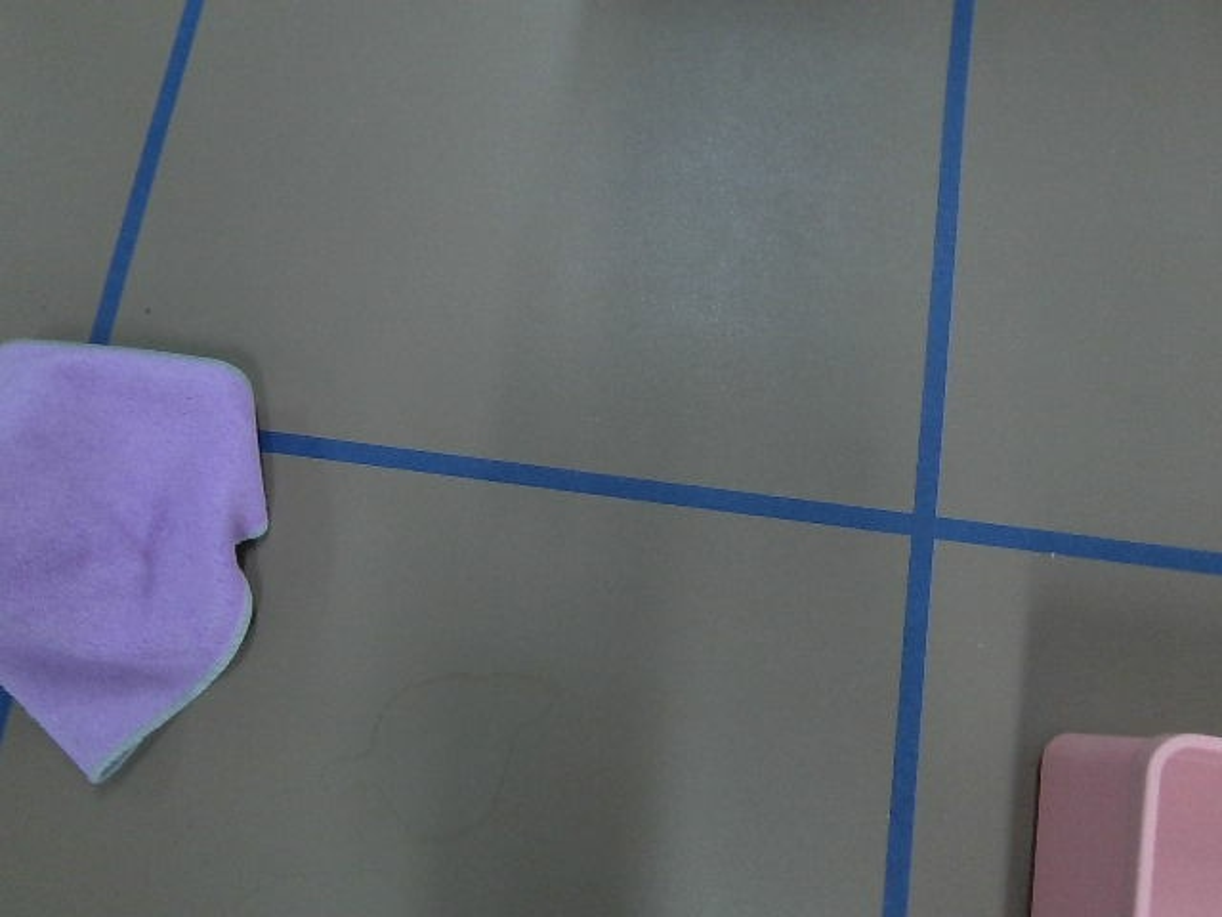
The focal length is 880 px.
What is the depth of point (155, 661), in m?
0.383
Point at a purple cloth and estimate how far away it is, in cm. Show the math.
Pixel: (128, 447)
Edge pixels: (133, 350), (133, 746)
Span in pixels = 746 - 350 = 396 px
Physical span ~ 17.3 cm
Distance = focal length * physical span / span in pixels = 880 * 17.3 / 396 = 38.4 cm
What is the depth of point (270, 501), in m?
0.411
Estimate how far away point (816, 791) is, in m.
0.375
